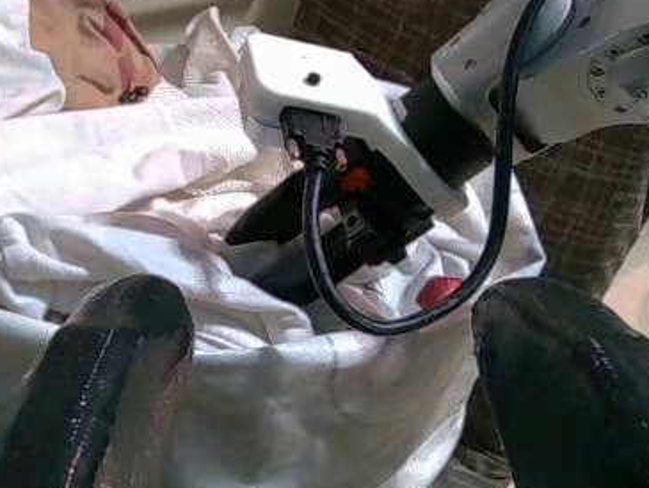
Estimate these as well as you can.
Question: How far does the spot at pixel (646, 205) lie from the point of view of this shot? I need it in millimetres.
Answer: 513 millimetres

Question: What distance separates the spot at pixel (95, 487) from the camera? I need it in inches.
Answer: 2.4 inches

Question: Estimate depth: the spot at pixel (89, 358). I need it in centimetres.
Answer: 7.0 centimetres

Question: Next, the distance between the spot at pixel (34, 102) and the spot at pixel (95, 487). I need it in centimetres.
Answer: 37.0 centimetres

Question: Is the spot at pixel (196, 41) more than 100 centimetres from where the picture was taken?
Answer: no

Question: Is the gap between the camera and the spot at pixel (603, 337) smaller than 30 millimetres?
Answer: no

